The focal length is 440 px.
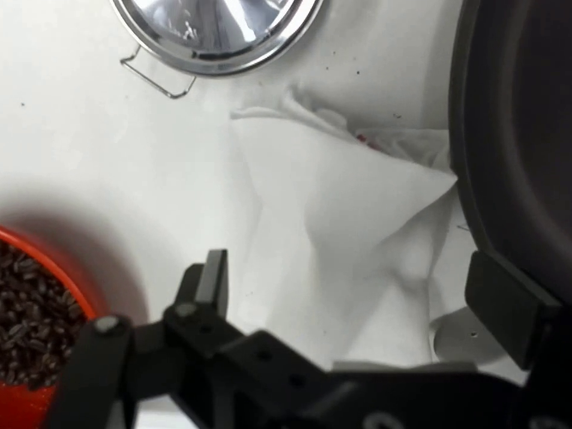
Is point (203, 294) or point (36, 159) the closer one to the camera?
point (203, 294)

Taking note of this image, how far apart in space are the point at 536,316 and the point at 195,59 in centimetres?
16.8

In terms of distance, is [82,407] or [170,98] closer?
[82,407]

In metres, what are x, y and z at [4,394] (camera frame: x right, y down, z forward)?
(-0.197, 0.126, 0.298)

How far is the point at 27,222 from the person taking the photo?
288 mm

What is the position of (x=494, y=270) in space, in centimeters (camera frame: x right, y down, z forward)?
(6.7, 1.8, 14.5)

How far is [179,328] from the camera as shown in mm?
104

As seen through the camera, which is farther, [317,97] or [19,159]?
[19,159]

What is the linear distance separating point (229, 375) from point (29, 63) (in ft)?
0.812

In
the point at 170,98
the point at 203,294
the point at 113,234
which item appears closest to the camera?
the point at 203,294

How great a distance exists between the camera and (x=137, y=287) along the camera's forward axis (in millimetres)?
295

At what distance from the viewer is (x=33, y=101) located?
0.853 feet

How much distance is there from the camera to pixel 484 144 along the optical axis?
21.4cm

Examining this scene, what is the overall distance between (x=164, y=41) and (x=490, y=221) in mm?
174

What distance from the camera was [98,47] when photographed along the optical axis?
0.245 m

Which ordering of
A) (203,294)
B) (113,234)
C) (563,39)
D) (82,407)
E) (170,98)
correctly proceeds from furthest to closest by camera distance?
(113,234)
(170,98)
(563,39)
(203,294)
(82,407)

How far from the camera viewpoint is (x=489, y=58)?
208mm

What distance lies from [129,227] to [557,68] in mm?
253

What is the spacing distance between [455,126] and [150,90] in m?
0.165

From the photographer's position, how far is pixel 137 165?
267mm

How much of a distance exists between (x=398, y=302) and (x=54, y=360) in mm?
226

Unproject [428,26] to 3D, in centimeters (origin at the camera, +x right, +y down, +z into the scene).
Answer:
(7.1, -9.5, 22.6)

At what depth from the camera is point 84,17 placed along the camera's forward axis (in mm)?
240
